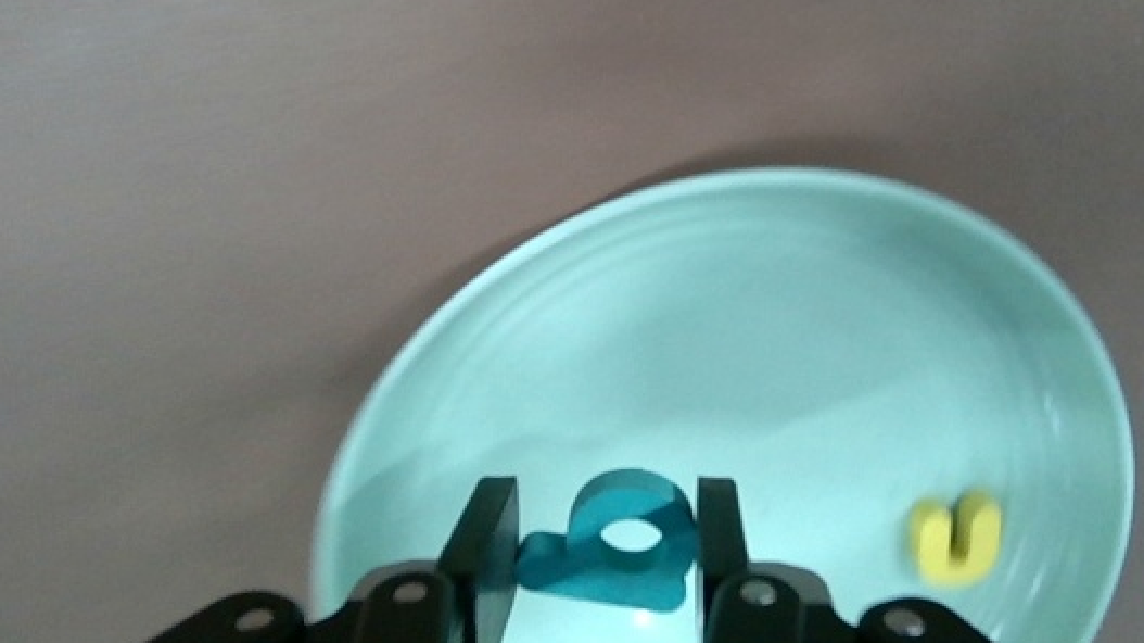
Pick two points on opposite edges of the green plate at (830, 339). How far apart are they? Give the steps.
Real size ≈ 17.6 cm
Edge pixels: (386, 373), (1129, 446)
Size in pixels = √((1129 - 386)² + (446 - 373)²) = 747 px
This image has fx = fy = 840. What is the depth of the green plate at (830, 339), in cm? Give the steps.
Distance from the camera = focal length × real size / size in pixels = 840 × 17.6 / 747 = 19.8 cm
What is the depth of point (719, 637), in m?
0.107
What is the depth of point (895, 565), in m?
0.234
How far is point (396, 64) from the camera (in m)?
0.182
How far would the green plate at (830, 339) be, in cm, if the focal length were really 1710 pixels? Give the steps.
Distance from the camera = focal length × real size / size in pixels = 1710 × 17.6 / 747 = 40.3 cm
